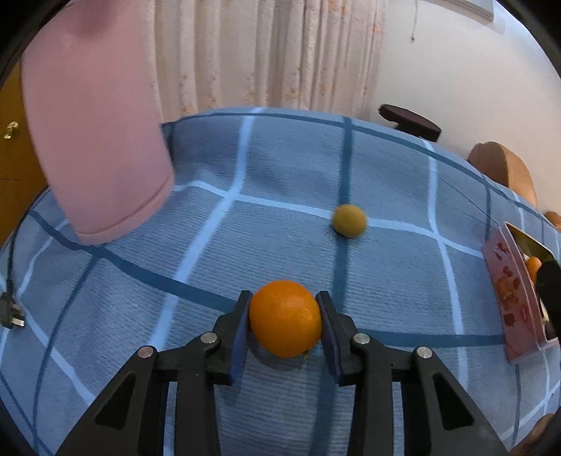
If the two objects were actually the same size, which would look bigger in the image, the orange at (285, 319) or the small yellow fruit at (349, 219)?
the orange

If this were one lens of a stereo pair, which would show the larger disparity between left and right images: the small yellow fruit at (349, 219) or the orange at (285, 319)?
the orange

